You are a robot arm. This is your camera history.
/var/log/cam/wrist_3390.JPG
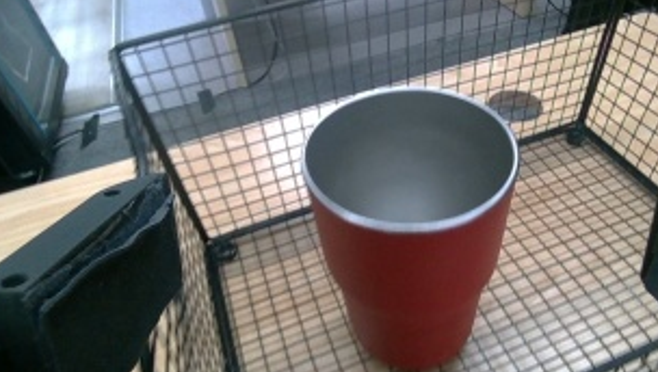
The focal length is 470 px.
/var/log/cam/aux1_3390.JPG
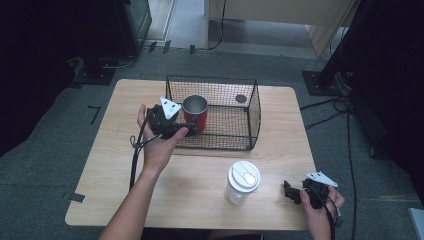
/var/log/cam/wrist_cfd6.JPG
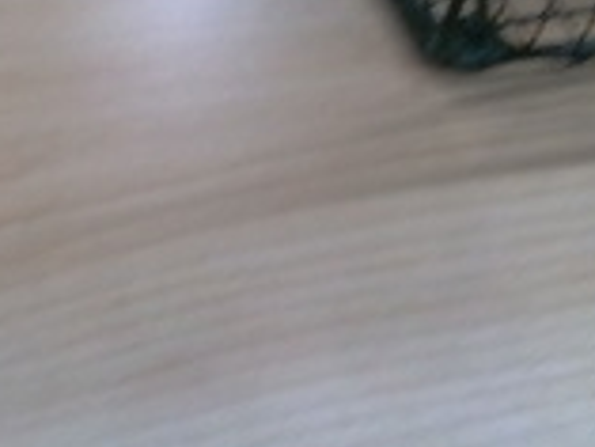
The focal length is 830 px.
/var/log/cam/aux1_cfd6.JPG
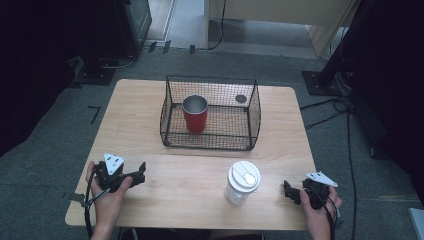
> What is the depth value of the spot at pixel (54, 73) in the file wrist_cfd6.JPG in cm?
21.2
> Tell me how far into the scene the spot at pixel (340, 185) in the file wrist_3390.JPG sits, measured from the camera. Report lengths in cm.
22.3
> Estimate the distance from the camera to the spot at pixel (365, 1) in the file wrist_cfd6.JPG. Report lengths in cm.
24.4
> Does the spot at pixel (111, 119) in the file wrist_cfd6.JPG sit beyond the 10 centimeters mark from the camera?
yes
